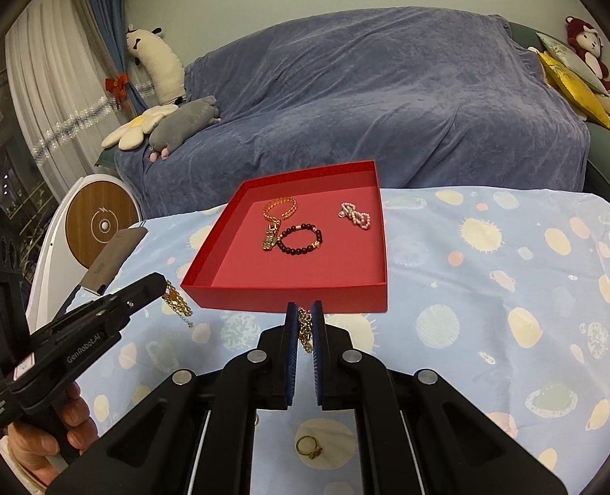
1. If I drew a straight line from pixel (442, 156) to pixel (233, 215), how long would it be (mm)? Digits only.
654
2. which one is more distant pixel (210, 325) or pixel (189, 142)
pixel (189, 142)
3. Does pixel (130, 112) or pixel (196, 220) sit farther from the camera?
pixel (130, 112)
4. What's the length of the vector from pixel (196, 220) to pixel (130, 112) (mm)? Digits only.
1508
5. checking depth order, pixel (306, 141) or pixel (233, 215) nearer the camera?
pixel (233, 215)
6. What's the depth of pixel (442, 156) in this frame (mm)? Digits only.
650
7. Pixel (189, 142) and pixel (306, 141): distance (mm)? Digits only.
641
